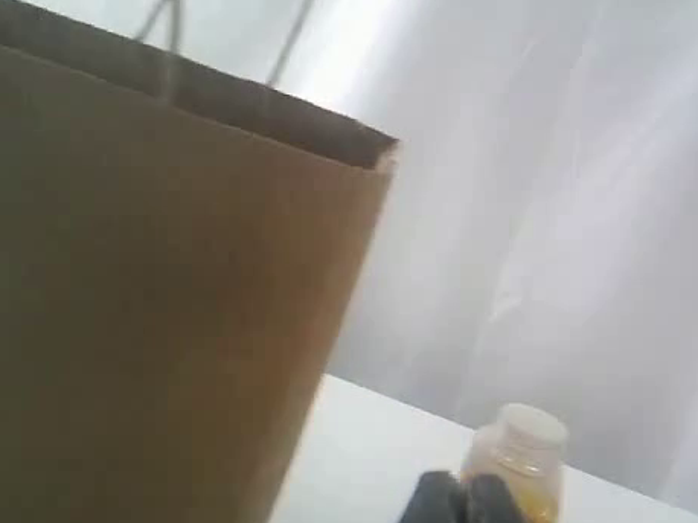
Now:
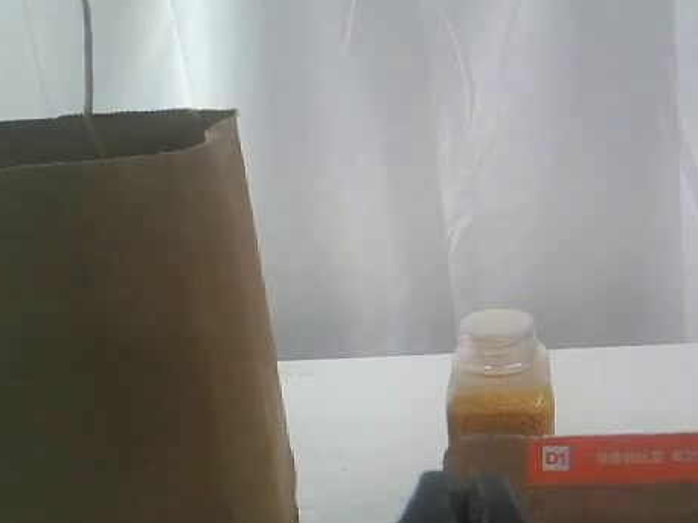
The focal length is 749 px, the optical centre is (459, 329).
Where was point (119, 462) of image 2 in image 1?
[178, 417]
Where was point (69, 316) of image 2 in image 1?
[207, 274]
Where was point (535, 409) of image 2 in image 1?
[539, 517]
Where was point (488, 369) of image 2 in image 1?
[507, 461]
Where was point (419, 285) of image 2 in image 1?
[442, 343]
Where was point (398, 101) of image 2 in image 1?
[497, 174]
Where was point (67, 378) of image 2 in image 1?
[176, 326]
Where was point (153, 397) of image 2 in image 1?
[237, 372]
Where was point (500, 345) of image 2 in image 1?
[529, 444]
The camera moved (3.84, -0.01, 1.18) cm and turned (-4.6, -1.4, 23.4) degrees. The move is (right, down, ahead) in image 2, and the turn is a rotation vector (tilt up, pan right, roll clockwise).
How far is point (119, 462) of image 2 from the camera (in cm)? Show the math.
Match in image 1: (178, 417)
Lens distortion: small
Without the rotation = (178, 417) rotated by (4.6, 1.4, -23.4) degrees = (246, 456)
Shift in x = 246 - 119 = 127 px
Pixels from centre = 246 - 459 = -213 px
Depth = (focal length · move right - pixels from centre · move ahead) / shift = (749 · 3.84 - (-213) · 1.18) / 127 = (2876.16 - (-251.34)) / 127 = 3127.5 / 127 = 24.6 cm
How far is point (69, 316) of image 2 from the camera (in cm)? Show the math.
Match in image 1: (207, 274)
Lens distortion: small
Without the rotation = (207, 274) rotated by (4.6, 1.4, -23.4) degrees = (213, 316)
Shift in x = 213 - 69 = 144 px
Pixels from centre = 213 - 459 = -246 px
Depth = (focal length · move right - pixels from centre · move ahead) / shift = (749 · 3.84 - (-246) · 1.18) / 144 = (2876.16 - (-290.28)) / 144 = 3166.44 / 144 = 22.0 cm
